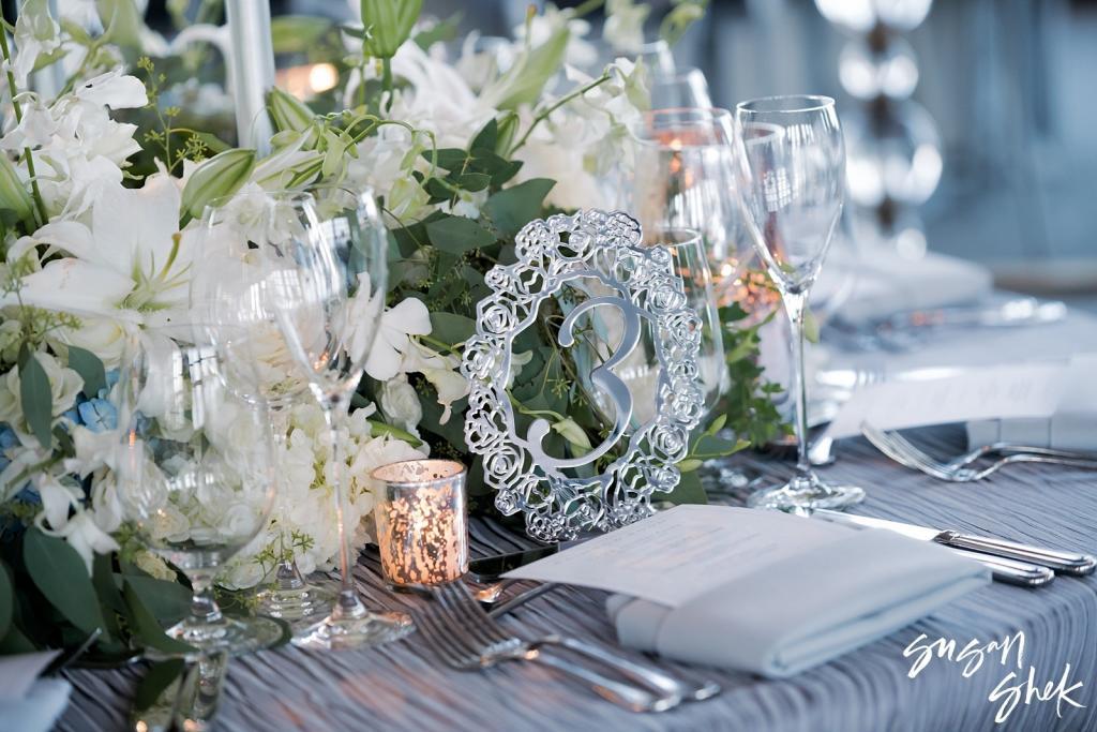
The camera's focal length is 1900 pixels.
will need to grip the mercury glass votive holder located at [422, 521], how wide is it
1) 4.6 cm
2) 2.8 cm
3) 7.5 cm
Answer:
1
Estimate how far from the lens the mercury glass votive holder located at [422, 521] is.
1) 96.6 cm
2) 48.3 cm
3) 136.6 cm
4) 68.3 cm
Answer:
1
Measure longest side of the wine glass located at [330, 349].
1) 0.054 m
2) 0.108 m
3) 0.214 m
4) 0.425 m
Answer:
3
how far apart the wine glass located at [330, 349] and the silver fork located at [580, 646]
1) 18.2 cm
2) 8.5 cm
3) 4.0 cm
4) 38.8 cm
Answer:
1
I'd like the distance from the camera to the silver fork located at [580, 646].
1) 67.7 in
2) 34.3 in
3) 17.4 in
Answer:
2
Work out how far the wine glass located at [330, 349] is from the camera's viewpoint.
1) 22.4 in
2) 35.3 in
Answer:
2
